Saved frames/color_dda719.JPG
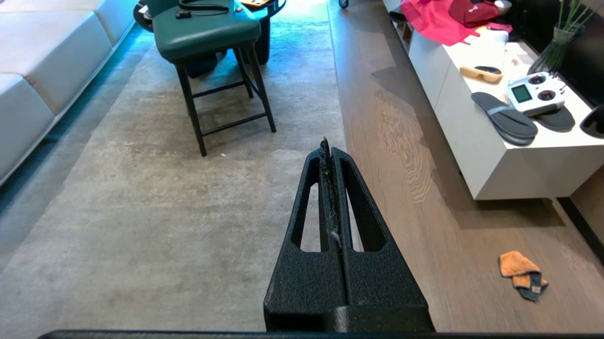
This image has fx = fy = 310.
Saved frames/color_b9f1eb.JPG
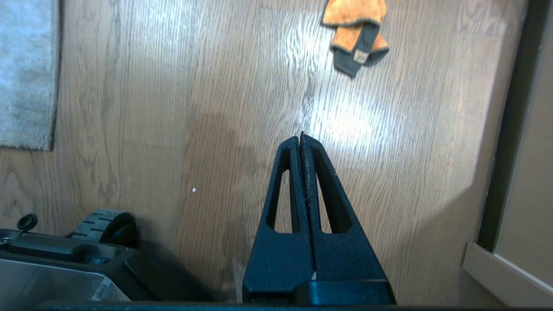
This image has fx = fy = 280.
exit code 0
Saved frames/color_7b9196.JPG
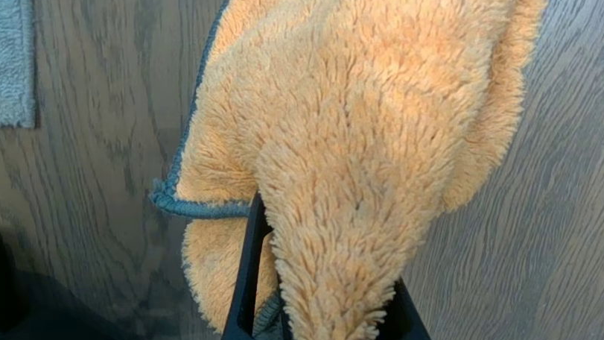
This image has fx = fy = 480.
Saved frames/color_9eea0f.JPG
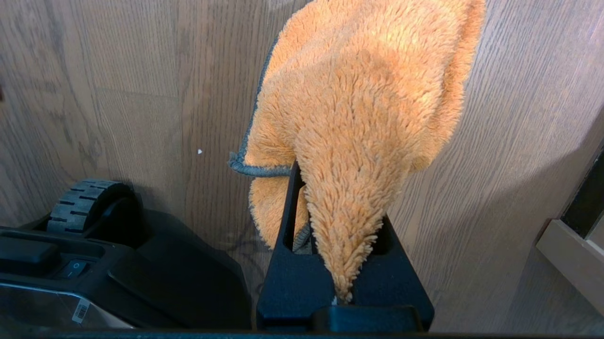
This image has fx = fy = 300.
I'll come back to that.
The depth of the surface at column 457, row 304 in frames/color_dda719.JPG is 1.07 m.
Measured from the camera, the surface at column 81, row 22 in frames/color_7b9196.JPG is 0.42 m away.
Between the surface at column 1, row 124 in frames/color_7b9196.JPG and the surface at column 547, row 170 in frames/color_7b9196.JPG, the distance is 0.53 m.
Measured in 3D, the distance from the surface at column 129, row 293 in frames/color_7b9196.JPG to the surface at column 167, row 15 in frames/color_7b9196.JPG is 0.30 m.
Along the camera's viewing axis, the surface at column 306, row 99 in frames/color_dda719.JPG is 1.90 m out.
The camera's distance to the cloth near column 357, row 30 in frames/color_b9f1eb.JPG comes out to 0.51 m.
